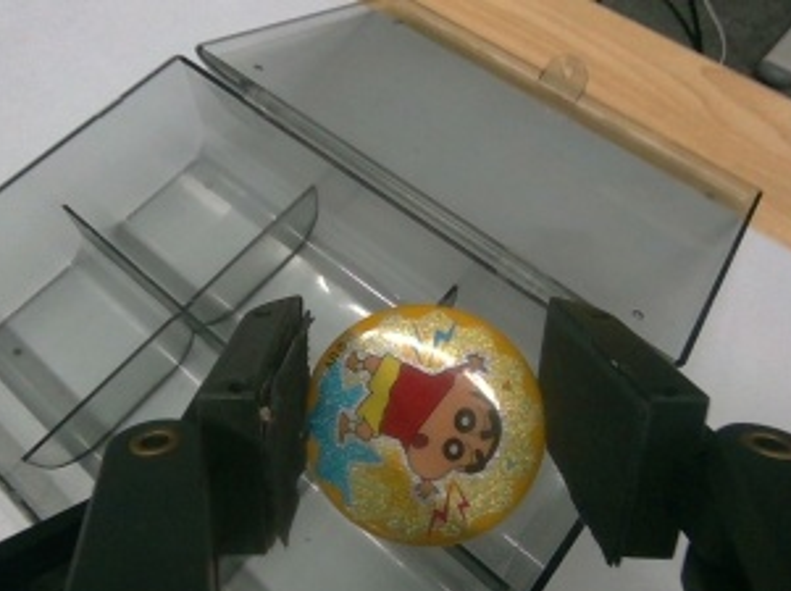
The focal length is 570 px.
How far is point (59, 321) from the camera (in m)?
0.198
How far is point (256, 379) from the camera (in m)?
0.073
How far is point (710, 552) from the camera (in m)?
0.064
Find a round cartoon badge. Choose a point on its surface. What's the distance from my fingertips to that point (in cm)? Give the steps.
Where the fingertips would meet: at (412, 348), depth ~ 11.2 cm
Round cartoon badge: at (427, 439), depth ~ 8.2 cm
Forward = object depth - fingertip depth = 8.2 - 11.2 = -3.0 cm
Right of the fingertips ~ 0.0 cm
Down from the fingertips ~ 1.2 cm
Distance = sqrt(forward**2 + right**2 + down**2) = sqrt((-3.0)**2 + 0.0**2 + 1.2**2) = 3.2 cm
